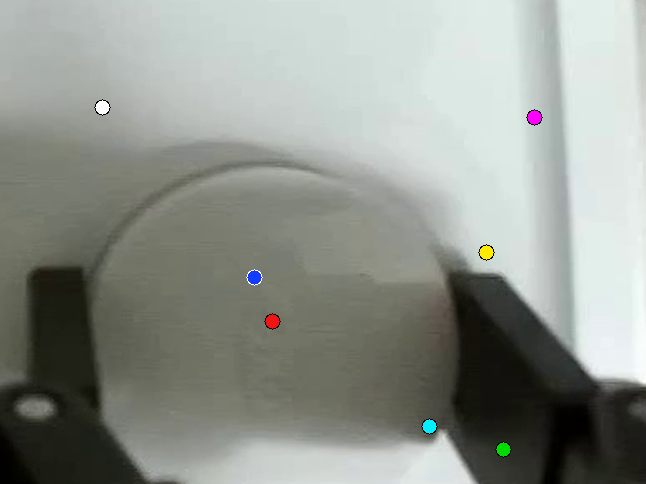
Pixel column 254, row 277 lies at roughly 165mm from the camera.
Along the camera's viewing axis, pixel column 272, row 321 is 166mm out.
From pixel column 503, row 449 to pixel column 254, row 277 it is 37mm.
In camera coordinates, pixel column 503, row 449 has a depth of 155mm.
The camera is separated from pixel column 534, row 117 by 181mm.
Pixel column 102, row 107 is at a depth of 169mm.
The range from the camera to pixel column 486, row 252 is 181mm.
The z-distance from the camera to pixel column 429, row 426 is 171mm.
